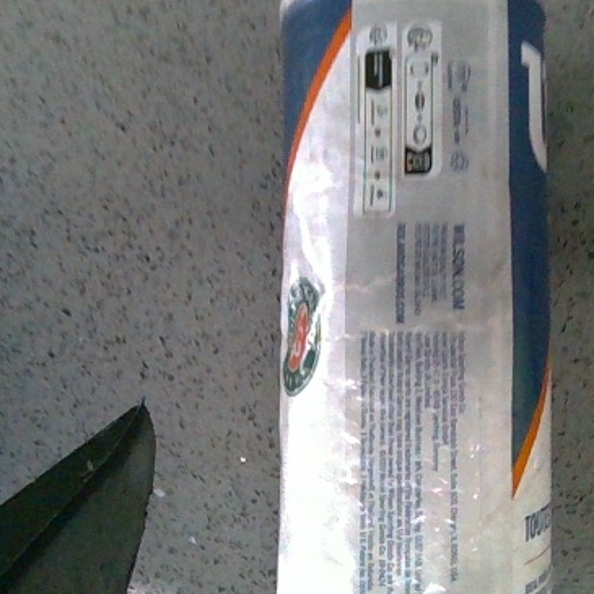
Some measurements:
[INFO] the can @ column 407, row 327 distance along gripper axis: 5.0 cm
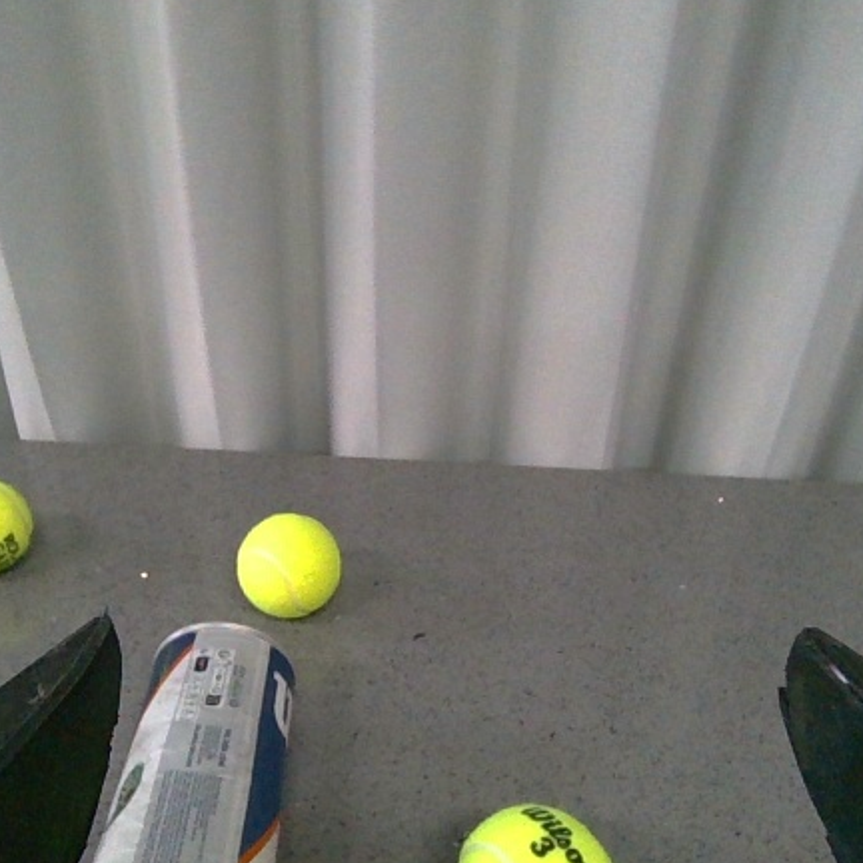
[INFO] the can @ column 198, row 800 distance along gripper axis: 14.1 cm
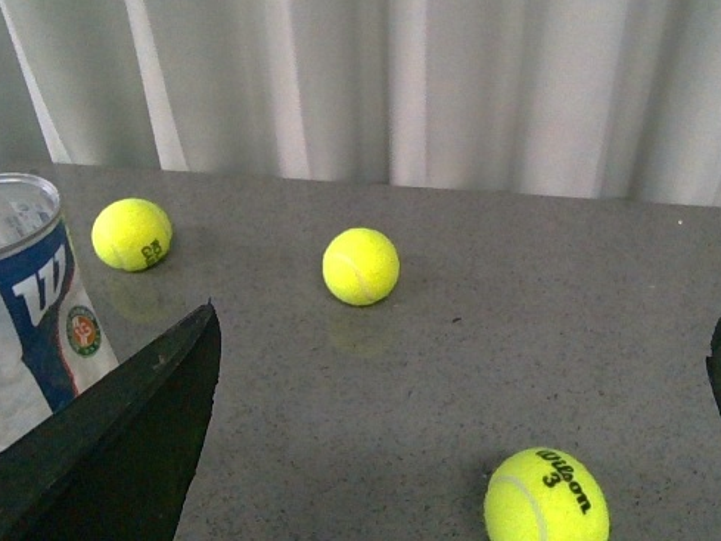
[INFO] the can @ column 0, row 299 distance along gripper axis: 11.4 cm
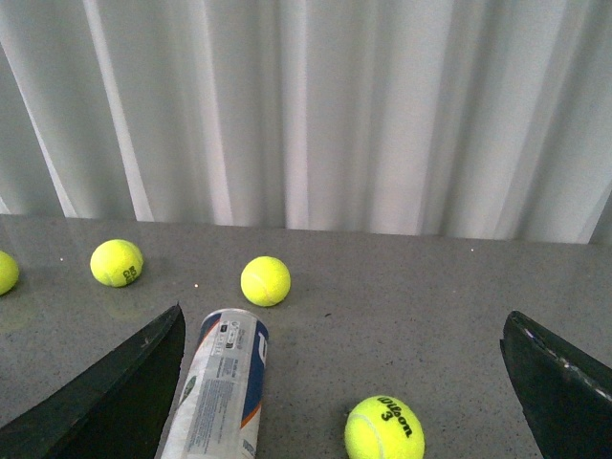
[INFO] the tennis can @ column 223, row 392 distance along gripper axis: 14.2 cm
